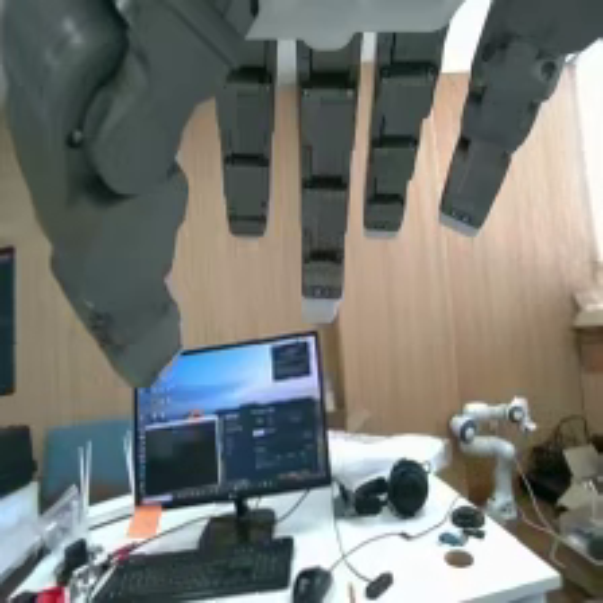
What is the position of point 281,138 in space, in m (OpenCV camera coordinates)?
(-0.189, -0.953, 2.881)

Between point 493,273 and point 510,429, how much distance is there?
94.0 cm

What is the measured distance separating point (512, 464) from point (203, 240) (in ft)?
8.21

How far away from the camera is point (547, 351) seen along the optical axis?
2982mm

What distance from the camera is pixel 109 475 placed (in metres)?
2.31

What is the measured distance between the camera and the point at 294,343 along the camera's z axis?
3.472 feet

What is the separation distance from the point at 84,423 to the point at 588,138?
4.24 meters

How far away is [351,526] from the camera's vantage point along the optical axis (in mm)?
968

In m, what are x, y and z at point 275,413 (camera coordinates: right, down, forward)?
(-0.082, 0.237, 1.029)

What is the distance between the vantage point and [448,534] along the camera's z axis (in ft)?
2.85

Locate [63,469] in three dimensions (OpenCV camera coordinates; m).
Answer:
(-1.522, 0.803, 2.297)

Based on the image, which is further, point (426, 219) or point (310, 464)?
point (426, 219)

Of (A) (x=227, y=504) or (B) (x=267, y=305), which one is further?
(B) (x=267, y=305)

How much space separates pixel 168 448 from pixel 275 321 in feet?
5.92

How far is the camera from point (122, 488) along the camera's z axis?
2306 mm

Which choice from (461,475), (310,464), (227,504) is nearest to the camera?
(310,464)

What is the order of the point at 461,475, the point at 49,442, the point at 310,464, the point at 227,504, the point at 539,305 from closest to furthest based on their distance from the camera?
1. the point at 310,464
2. the point at 227,504
3. the point at 49,442
4. the point at 461,475
5. the point at 539,305

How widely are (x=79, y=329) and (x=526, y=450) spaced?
3479 millimetres

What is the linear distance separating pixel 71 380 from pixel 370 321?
2.17 meters

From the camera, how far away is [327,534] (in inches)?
37.41

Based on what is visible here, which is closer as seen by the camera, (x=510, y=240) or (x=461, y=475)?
(x=461, y=475)

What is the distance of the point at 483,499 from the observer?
2821mm

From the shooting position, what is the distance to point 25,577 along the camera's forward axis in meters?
1.04
